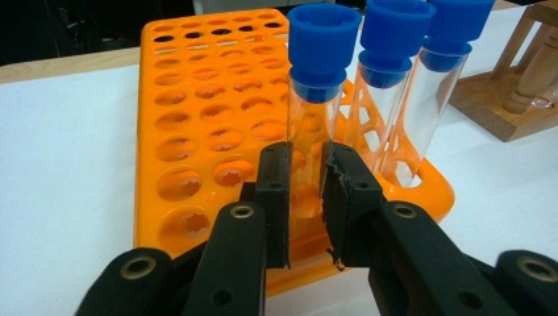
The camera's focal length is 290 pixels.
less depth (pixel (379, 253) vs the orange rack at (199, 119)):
pixel (379, 253)
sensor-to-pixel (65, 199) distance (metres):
0.17
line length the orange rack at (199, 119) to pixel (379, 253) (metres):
0.11
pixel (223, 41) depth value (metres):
0.22
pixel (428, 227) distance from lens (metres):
0.06
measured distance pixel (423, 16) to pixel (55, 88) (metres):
0.31
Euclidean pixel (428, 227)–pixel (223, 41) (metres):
0.21
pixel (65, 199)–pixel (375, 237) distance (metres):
0.18
